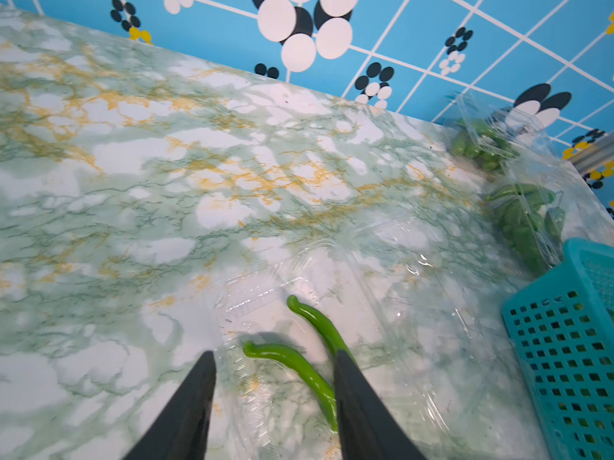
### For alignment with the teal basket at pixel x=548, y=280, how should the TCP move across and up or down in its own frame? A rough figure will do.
Shift 29 centimeters right and 9 centimeters down.

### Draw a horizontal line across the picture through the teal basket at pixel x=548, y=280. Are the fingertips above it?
No.

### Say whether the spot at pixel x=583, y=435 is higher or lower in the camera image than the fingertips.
The spot at pixel x=583, y=435 is lower in the camera image.

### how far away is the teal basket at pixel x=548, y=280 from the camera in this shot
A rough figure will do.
27 centimeters from the camera.

